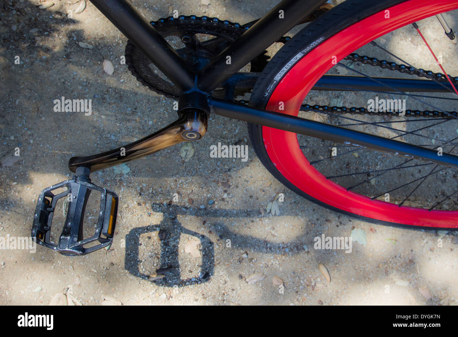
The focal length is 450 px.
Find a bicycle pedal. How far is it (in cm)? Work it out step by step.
Position in the image: (75, 216)
Edge pixels: (31, 236), (117, 198)
Size in the image = √((117 - 31)² + (236 - 198)²) = 94 px
Physical size ≈ 11.4 cm
Depth = focal length · physical size / size in the image = 450 · 11.4 / 94 = 54.6 cm
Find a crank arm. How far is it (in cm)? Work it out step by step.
Position in the image: (148, 144)
Edge pixels: (71, 170), (205, 122)
Size in the image = √((205 - 71)² + (170 - 122)²) = 142 px
Physical size ≈ 16.4 cm
Depth = focal length · physical size / size in the image = 450 · 16.4 / 142 = 52.0 cm
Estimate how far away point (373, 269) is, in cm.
66.6
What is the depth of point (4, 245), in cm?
63.6
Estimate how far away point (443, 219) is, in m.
0.63
